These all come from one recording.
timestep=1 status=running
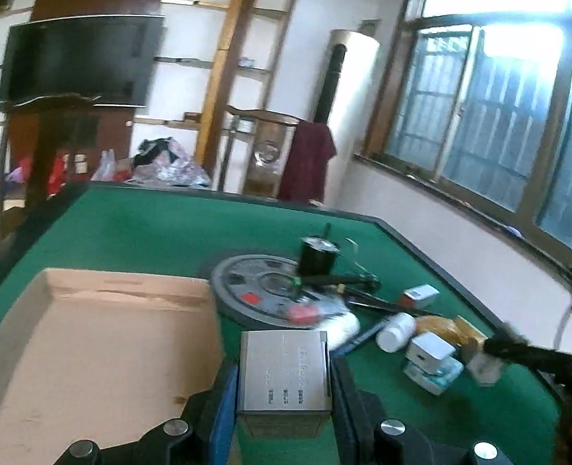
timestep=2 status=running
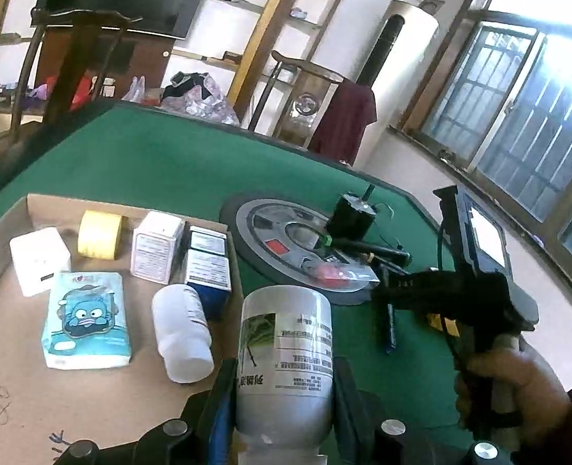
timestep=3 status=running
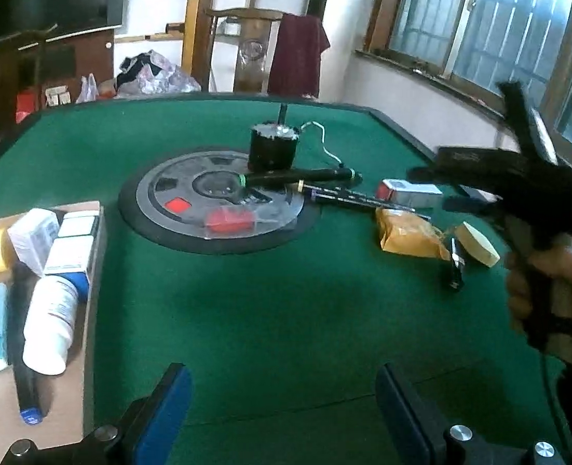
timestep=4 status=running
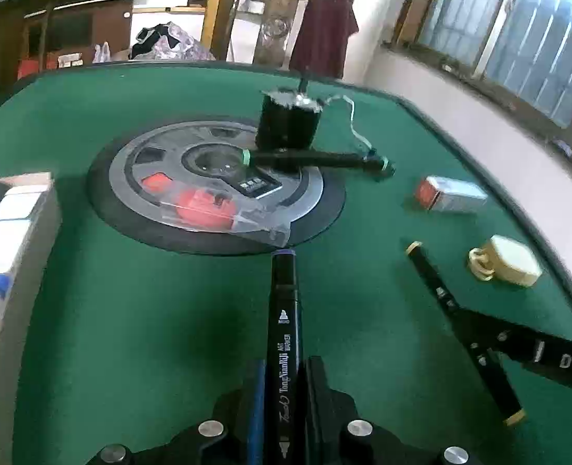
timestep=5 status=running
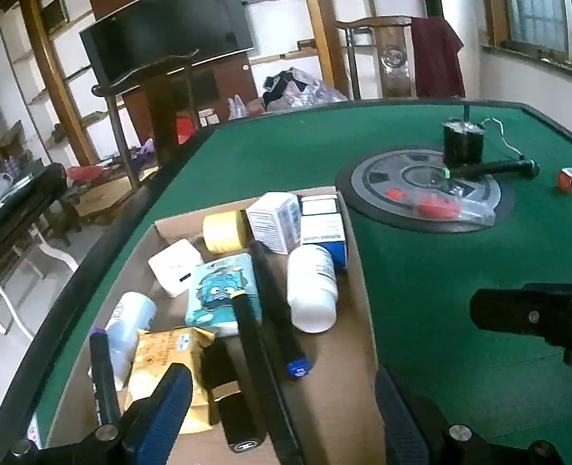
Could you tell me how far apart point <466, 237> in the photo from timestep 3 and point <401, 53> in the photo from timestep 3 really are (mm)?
Around 1788mm
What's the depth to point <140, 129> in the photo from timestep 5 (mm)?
Around 2310mm
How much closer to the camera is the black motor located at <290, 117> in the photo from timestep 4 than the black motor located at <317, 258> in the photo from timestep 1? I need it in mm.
186mm
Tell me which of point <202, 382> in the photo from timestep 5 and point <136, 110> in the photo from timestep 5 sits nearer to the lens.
Point <202, 382> in the photo from timestep 5
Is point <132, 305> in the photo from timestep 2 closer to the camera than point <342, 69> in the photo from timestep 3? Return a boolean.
True
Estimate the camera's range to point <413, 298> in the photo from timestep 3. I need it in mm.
Around 268mm
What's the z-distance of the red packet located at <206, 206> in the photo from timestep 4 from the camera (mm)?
Around 236mm
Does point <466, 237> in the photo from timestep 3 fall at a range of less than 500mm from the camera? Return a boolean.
True
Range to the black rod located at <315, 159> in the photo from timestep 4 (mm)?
Around 300mm
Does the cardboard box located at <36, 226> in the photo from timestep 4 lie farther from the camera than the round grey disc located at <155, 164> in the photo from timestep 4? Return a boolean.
False
